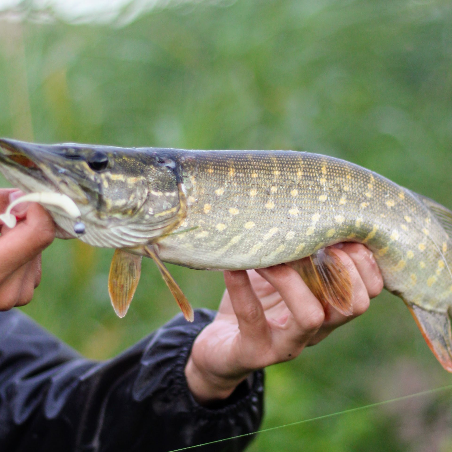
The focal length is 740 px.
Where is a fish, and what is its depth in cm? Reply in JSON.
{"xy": [277, 231], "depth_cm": 55.4}
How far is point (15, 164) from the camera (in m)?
0.476
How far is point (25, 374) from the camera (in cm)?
66.9
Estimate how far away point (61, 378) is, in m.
0.662
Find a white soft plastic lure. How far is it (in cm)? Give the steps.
Position in the image: (47, 201)
Edges: (7, 207), (79, 209)
Apparent span = √((79 − 7)² + (209 − 207)²) = 72 px
Real span ≈ 4.7 cm
Depth = focal length × real span ÷ apparent span = 740 × 4.7 ÷ 72 = 48.3 cm
